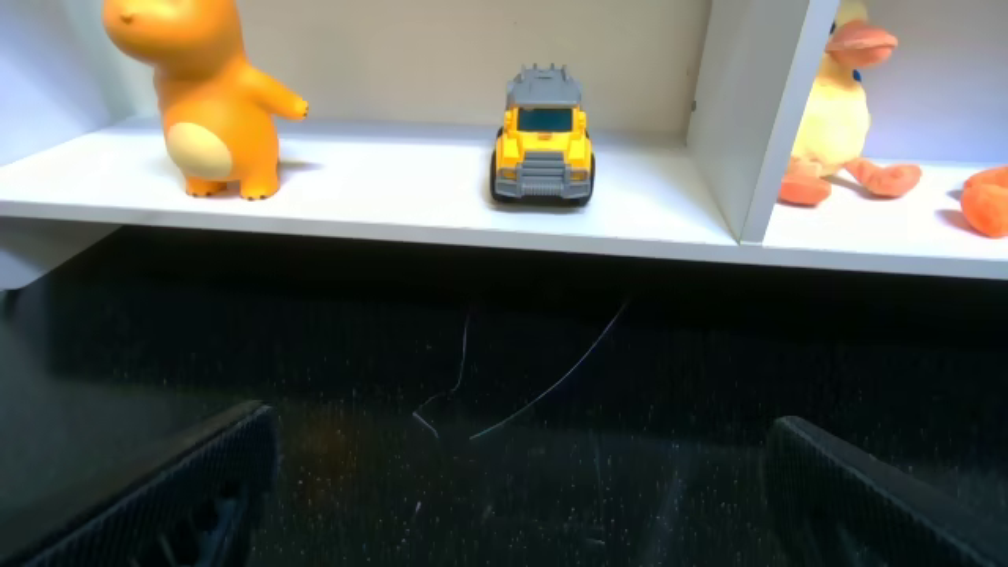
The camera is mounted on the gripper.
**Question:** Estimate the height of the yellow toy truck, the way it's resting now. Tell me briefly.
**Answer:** I'd say 6.9 cm.

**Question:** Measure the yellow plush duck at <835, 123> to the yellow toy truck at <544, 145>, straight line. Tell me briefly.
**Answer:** Best guess: 19.2 cm.

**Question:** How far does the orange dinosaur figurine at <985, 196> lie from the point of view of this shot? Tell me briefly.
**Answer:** The depth is 28.4 cm.

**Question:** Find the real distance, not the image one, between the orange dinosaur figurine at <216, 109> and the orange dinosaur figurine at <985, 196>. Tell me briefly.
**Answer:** Best guess: 44.1 cm.

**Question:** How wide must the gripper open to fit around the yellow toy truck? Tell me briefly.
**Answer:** I'd put it at 5.2 cm.

